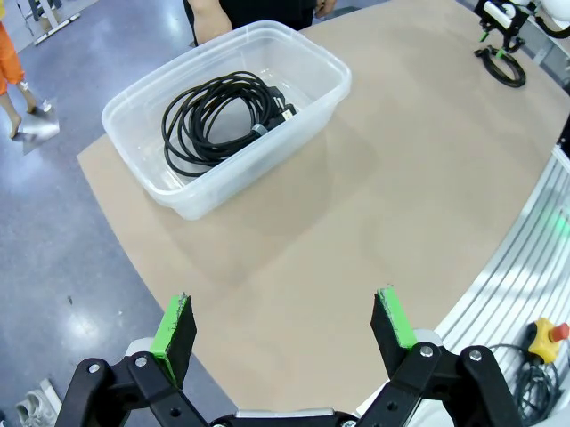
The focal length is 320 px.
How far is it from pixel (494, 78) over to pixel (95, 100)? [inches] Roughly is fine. 80
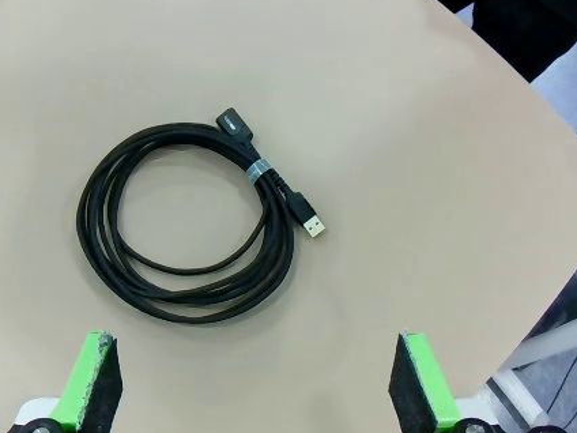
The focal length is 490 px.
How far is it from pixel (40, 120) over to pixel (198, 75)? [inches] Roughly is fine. 6
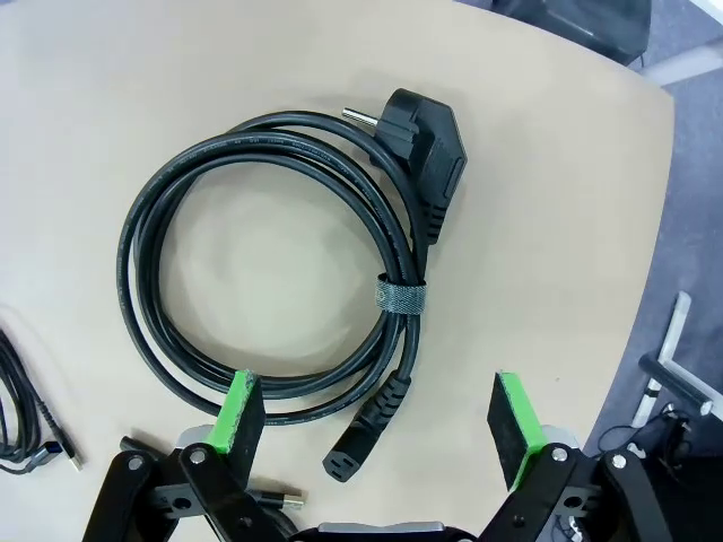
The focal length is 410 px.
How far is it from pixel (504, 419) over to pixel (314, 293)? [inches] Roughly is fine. 4
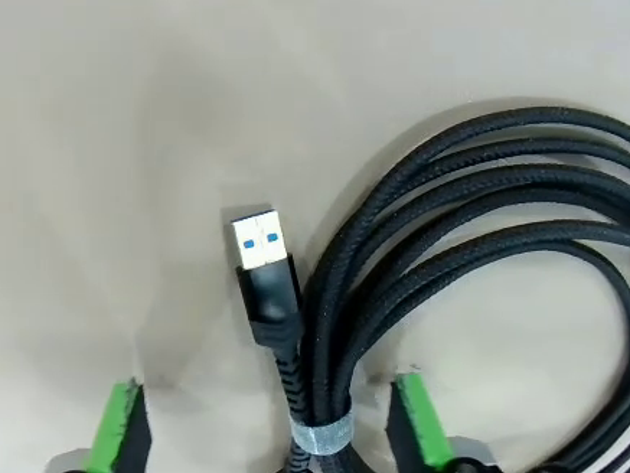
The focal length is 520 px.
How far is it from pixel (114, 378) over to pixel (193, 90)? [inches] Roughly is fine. 3
